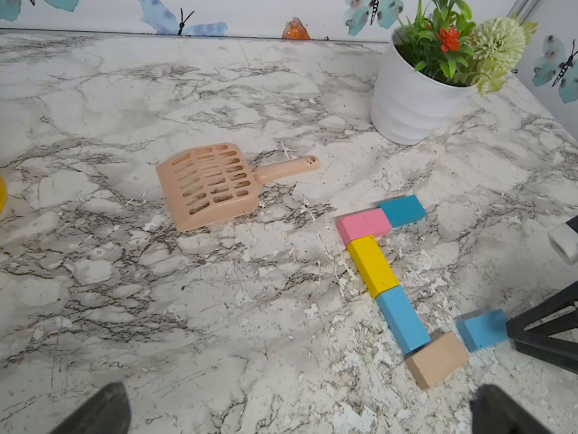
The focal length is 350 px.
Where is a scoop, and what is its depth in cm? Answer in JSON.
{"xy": [211, 184], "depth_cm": 37.4}
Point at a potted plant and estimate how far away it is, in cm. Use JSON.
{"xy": [451, 57], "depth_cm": 42.4}
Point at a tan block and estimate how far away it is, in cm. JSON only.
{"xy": [444, 354], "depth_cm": 34.1}
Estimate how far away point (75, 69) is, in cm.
45.3
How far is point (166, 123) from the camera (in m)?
0.44
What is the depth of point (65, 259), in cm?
31.8
